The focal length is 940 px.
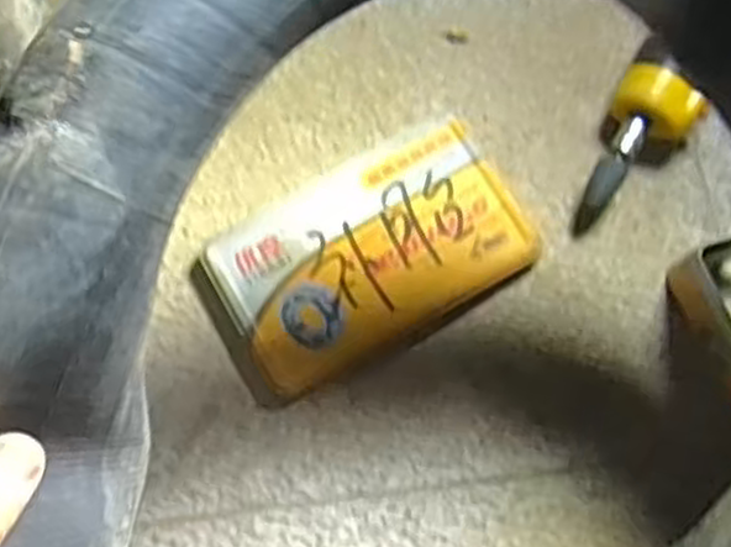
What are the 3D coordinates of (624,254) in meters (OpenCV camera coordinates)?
(0.143, -0.010, 0.532)

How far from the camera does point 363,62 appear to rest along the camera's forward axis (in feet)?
1.82

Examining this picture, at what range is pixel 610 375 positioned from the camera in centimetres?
51.4

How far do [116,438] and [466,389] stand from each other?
0.24 metres

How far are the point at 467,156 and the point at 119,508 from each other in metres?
0.30

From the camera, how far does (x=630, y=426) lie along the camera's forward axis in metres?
0.51

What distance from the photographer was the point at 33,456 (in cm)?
28.8

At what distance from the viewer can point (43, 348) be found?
27.4 cm

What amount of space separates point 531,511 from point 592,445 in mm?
48

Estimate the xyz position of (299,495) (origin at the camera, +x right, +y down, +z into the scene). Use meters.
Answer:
(-0.035, 0.116, 0.497)

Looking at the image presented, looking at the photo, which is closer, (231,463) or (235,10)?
(235,10)

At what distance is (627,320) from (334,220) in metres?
0.17

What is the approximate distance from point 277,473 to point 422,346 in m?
0.10

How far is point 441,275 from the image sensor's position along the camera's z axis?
513mm

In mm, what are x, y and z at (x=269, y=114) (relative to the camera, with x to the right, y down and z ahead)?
(-56, -93, 545)

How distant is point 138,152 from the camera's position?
0.27 m

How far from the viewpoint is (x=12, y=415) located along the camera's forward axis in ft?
0.93

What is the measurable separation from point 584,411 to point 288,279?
17.2 centimetres

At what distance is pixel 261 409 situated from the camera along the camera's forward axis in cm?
50.4

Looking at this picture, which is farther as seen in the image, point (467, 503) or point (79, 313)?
point (467, 503)
